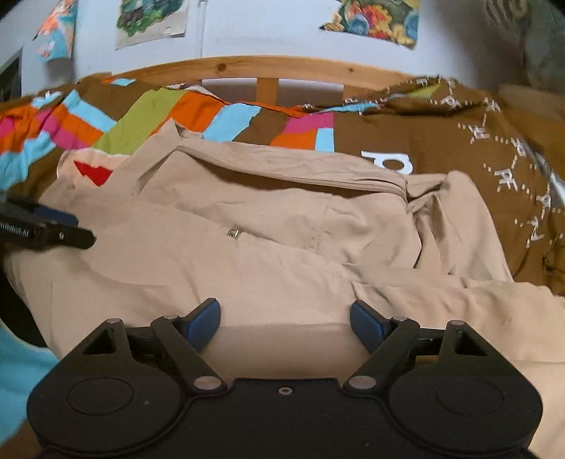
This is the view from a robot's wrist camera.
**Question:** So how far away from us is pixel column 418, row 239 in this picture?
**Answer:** Estimated at 16.9 cm.

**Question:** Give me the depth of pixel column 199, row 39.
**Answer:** About 48.6 cm.

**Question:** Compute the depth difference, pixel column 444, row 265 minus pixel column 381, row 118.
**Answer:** About -24.8 cm.

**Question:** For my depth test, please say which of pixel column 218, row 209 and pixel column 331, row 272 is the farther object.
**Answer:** It's pixel column 218, row 209.

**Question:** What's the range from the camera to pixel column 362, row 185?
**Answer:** Looks like 19.5 cm.

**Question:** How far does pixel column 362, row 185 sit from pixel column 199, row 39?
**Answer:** Around 61.6 cm.

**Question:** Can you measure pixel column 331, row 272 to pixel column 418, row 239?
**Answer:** The distance is about 6.9 cm.

